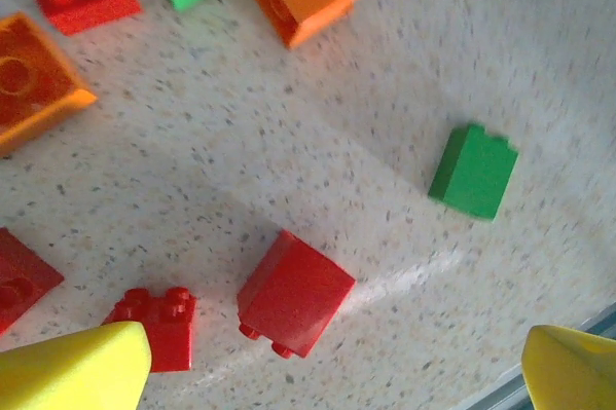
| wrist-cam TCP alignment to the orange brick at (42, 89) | Left by 10.4 cm, up by 4.3 cm. |
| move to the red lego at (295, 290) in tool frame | Left by 1.5 cm, down by 3.2 cm, forward by 5.7 cm. |
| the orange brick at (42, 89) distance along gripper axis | 7.2 cm. |
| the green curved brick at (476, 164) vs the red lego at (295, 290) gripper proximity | The red lego. |
